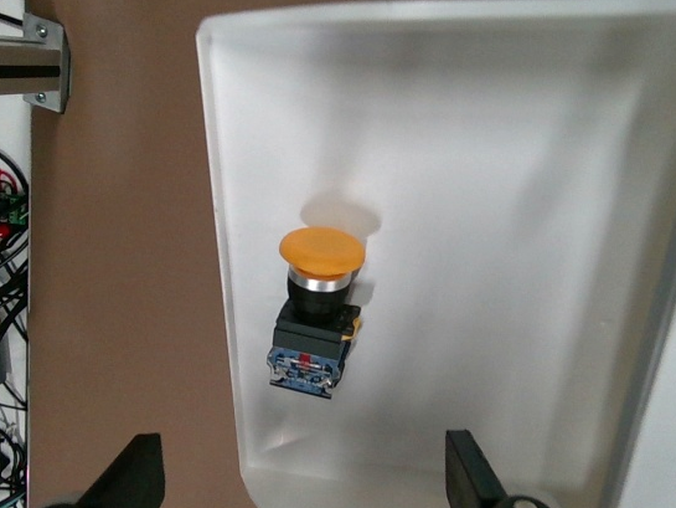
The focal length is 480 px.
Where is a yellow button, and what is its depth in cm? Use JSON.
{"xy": [324, 254], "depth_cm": 22.0}
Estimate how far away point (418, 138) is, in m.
0.210
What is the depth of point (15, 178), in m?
0.486
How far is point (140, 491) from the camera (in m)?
0.132
